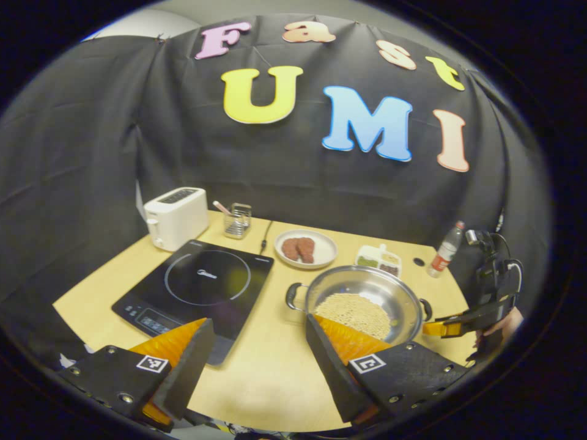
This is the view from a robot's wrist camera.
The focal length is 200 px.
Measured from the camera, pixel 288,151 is 0.744 m away.
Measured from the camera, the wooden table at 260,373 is 0.247 m away.
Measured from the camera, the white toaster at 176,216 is 0.523 m away.
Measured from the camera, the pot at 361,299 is 0.448 m away.
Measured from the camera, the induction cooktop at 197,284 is 0.386 m away.
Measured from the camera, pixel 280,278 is 0.520 m away.
